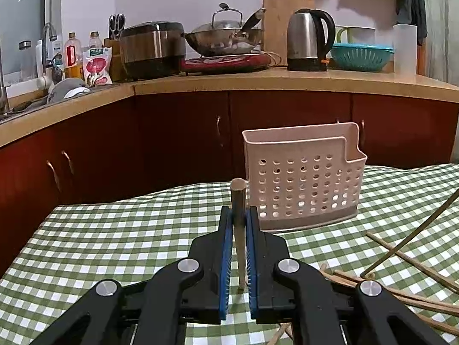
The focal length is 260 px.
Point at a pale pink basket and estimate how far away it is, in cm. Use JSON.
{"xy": [304, 173], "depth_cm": 34.6}
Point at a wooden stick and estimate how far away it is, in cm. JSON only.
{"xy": [429, 272], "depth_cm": 24.5}
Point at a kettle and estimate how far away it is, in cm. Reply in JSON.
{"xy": [308, 48], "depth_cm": 83.7}
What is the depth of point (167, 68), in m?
0.970
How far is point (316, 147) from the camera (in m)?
0.334
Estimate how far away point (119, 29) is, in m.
1.031
